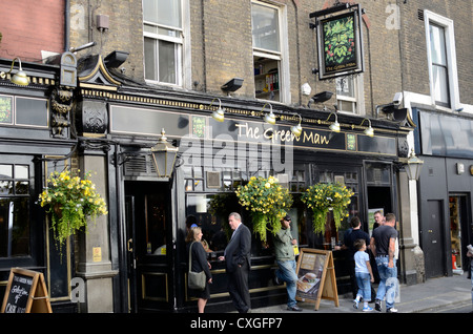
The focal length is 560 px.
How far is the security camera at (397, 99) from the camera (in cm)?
1501.6
